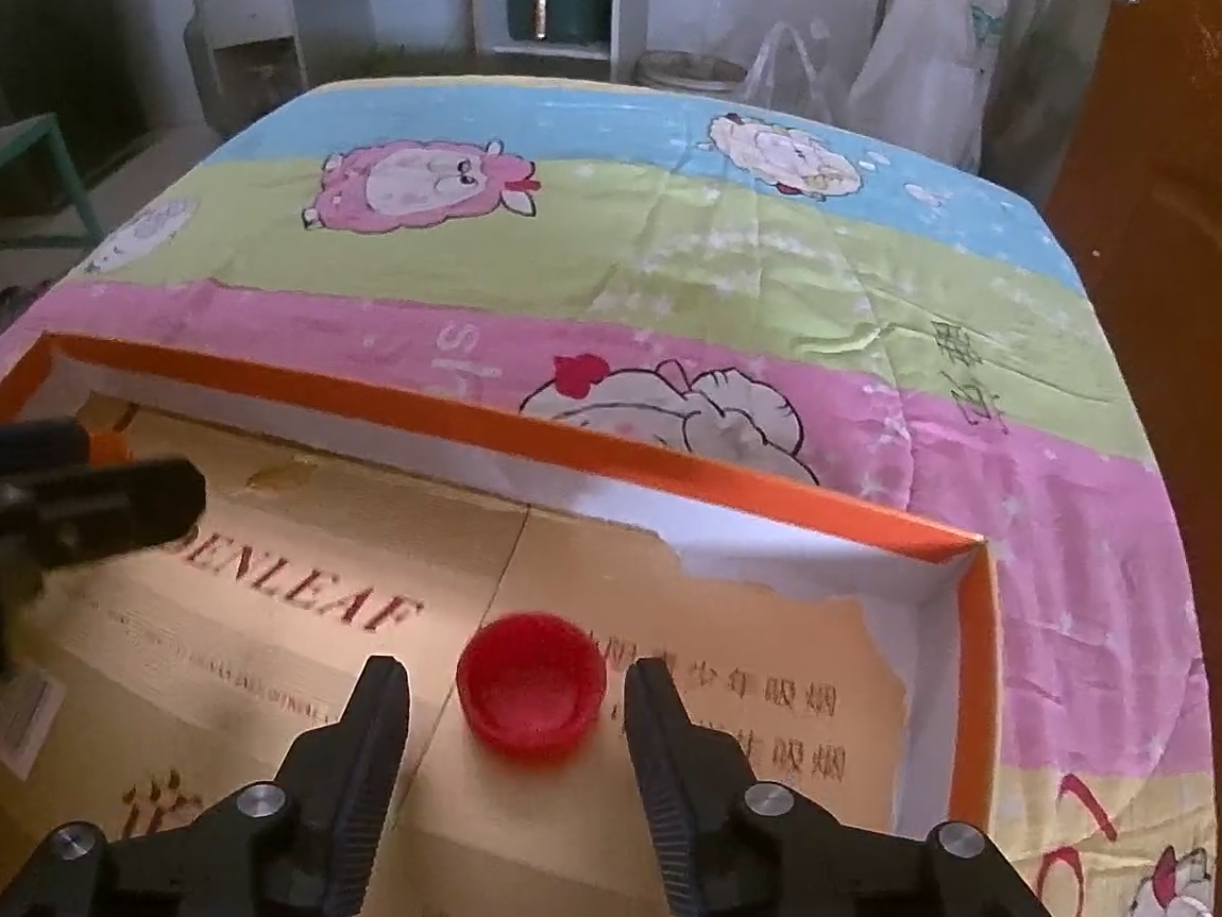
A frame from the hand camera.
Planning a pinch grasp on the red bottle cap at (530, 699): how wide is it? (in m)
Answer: approximately 0.030 metres
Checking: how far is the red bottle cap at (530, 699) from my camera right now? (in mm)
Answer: approximately 136 millimetres
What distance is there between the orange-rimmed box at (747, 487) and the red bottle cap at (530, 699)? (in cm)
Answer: approximately 6.6 centimetres
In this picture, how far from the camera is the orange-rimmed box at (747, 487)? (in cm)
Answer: approximately 13.9 centimetres
